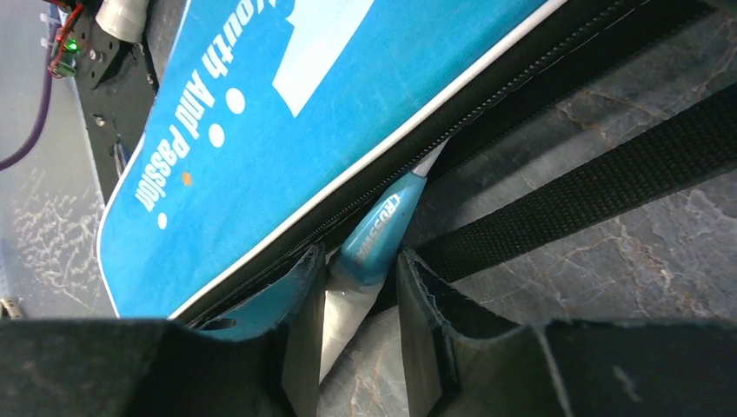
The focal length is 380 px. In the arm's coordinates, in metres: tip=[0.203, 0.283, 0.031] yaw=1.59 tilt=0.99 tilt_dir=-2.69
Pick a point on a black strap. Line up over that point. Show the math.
Black strap: pixel (681, 152)
Going straight down, the gripper lands at: (362, 252)
Gap right in the picture ≈ 0.101 m
Gap up in the picture ≈ 0.034 m
Picture right, in the arm's axes = (cos(yaw), sin(yaw)) = (cos(1.59), sin(1.59)) = (-0.019, 1.000)
Picture up, in the arm's axes = (-sin(yaw), cos(yaw)) = (-1.000, -0.019)
Move = gap right * picture right + gap up * picture up = 0.101 * (-0.019, 1.000) + 0.034 * (-1.000, -0.019) = (-0.036, 0.100) m
New position = tip + move = (0.203, 0.283) + (-0.036, 0.100) = (0.167, 0.383) m
Length of the move = sqrt((-0.036)^2 + 0.100^2) = 0.106 m
Lined up already (within 0.02 m)? 0.106 >= 0.02, so no
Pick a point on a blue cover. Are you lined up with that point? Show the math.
Blue cover: pixel (300, 77)
Going straight down, the gripper lands at: (362, 252)
Gap right in the picture ≈ -0.042 m
Gap up in the picture ≈ 0.079 m
Picture right, in the arm's axes = (cos(yaw), sin(yaw)) = (cos(1.59), sin(1.59)) = (-0.019, 1.000)
Picture up, in the arm's axes = (-sin(yaw), cos(yaw)) = (-1.000, -0.019)
Move = gap right * picture right + gap up * picture up = -0.042 * (-0.019, 1.000) + 0.079 * (-1.000, -0.019) = (-0.078, -0.044) m
New position = tip + move = (0.203, 0.283) + (-0.078, -0.044) = (0.125, 0.239) m
Length of the move = sqrt((-0.078)^2 + (-0.044)^2) = 0.090 m
Lined up (within 0.02 m)? 0.090 >= 0.02, so no
